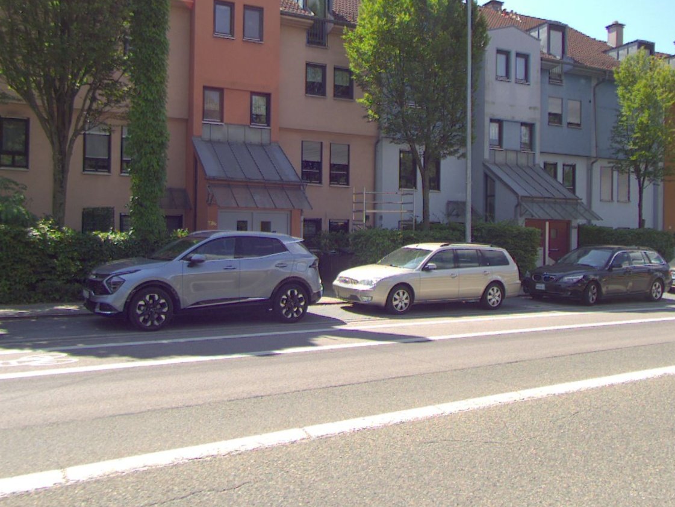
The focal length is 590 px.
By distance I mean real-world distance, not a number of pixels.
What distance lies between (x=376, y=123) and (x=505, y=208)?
6771mm

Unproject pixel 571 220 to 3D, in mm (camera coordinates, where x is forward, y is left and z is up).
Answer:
(23507, -8921, 1249)

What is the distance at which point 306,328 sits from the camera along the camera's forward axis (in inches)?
385

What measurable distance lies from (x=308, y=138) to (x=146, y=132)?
8.92 metres

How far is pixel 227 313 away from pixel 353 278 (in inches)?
115

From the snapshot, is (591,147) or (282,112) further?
(591,147)

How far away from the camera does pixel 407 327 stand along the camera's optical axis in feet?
33.6

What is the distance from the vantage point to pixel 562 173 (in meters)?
28.5

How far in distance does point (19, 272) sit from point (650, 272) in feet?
54.6

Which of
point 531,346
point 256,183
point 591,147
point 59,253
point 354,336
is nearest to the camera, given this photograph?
point 531,346

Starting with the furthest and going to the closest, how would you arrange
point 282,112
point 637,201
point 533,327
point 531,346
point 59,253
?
point 637,201 > point 282,112 > point 59,253 > point 533,327 > point 531,346

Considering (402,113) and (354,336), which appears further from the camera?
(402,113)

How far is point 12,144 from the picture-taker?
674 inches

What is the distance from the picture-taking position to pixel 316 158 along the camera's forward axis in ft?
71.2

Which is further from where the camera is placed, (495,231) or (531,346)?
(495,231)

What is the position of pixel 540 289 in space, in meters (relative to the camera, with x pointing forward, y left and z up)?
(16.14, -5.32, -0.90)

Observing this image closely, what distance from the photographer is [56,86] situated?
42.1 feet

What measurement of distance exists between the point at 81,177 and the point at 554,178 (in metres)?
17.7

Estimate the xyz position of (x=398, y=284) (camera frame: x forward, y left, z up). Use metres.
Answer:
(12.89, -1.30, -0.64)

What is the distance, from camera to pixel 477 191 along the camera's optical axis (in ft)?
78.3

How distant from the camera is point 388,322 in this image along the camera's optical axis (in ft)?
36.0

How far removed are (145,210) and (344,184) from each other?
394 inches

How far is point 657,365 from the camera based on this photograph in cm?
696
